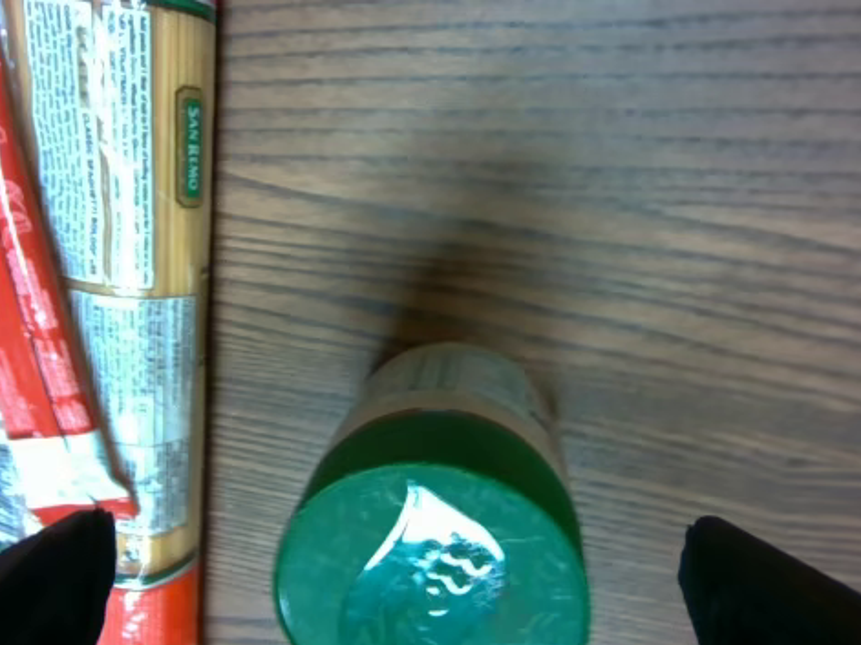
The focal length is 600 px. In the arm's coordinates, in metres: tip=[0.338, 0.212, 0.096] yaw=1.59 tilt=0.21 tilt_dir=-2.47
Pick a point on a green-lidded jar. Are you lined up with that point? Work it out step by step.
Green-lidded jar: at (430, 554)
Spot straight below the gripper: (415, 483)
Offset right in the picture ≈ 0.003 m
Offset up in the picture ≈ -0.014 m
Picture right, in the arm's axes = (cos(yaw), sin(yaw)) = (cos(1.59), sin(1.59)) = (-0.019, 1.000)
Picture up, in the arm's axes = (-sin(yaw), cos(yaw)) = (-1.000, -0.019)
Move = offset right × picture right + offset up × picture up = 0.003 × (-0.019, 1.000) + (-0.014) × (-1.000, -0.019) = (0.014, 0.003) m
New position = tip + move = (0.338, 0.212) + (0.014, 0.003) = (0.352, 0.215) m
Length of the move = √(0.014² + 0.003²) = 0.014 m
Lined up (within 0.02 m)? 0.014 < 0.02, so yes
